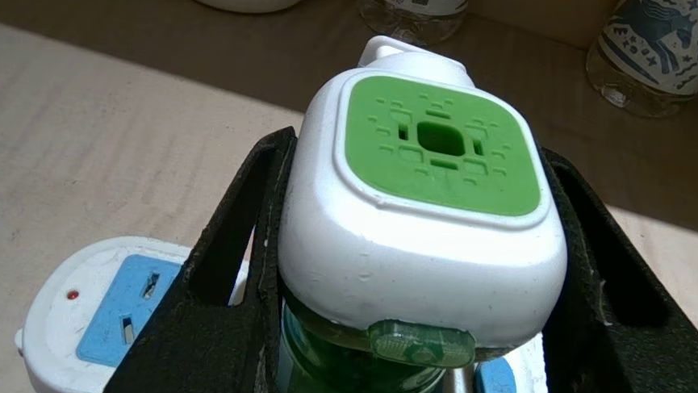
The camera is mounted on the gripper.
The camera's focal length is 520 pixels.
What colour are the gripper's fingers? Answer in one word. Black
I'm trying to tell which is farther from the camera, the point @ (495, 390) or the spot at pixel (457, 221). The point @ (495, 390).
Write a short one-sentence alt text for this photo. A black gripper is around a bottle with a white and green top, above a light surface.
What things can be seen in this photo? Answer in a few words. Gripper, capped bottle, power strip, clear bottles, tabletop
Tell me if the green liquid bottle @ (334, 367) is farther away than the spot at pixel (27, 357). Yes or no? No.
